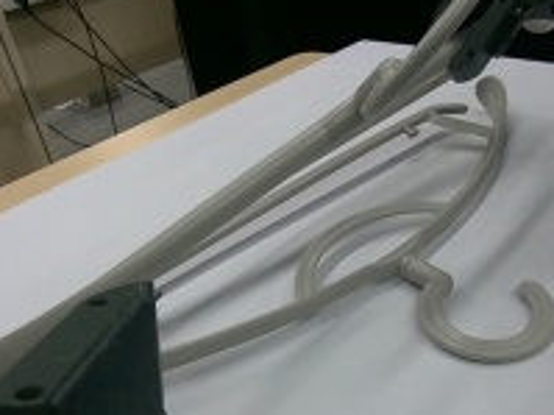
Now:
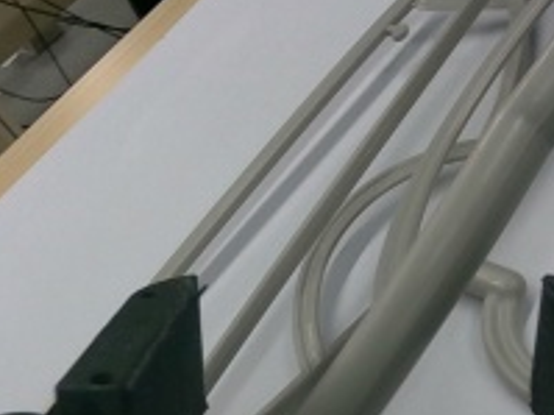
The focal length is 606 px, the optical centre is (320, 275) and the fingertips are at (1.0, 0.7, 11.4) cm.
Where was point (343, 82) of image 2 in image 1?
[364, 153]
